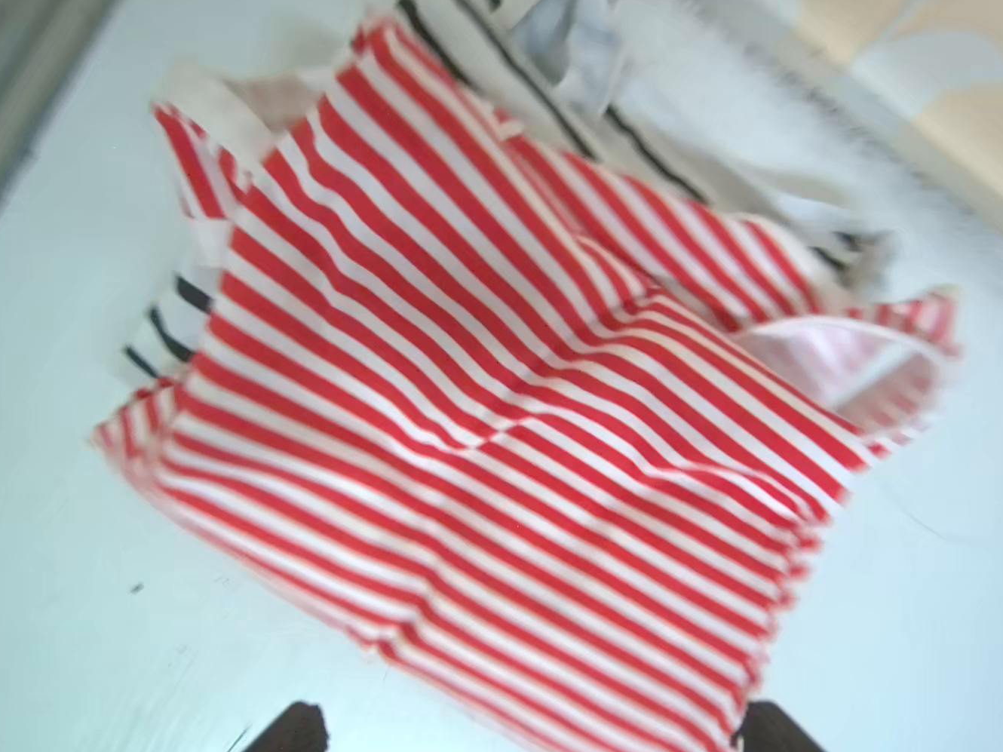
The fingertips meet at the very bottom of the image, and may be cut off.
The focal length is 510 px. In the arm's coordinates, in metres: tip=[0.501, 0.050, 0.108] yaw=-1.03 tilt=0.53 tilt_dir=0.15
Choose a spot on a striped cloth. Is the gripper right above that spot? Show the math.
Striped cloth: pixel (473, 428)
Spot straight below the gripper: (476, 609)
Gap right in the image ≈ -0.002 m
Gap up in the image ≈ 0.057 m
Image right, in the arm's axes = (cos(yaw), sin(yaw)) = (cos(-1.03), sin(-1.03)) = (0.515, -0.857)
Image up, in the arm's axes = (-sin(yaw), cos(yaw)) = (0.857, 0.515)
Move = gap right × image right + gap up × image up = -0.002 × (0.515, -0.857) + 0.057 × (0.857, 0.515) = (0.048, 0.031) m
New position = tip + move = (0.501, 0.050) + (0.048, 0.031) = (0.549, 0.081) m
Length of the move = √(0.048² + 0.031²) = 0.057 m
Lined up (within 0.02 m)? 0.057 ≥ 0.02, so no
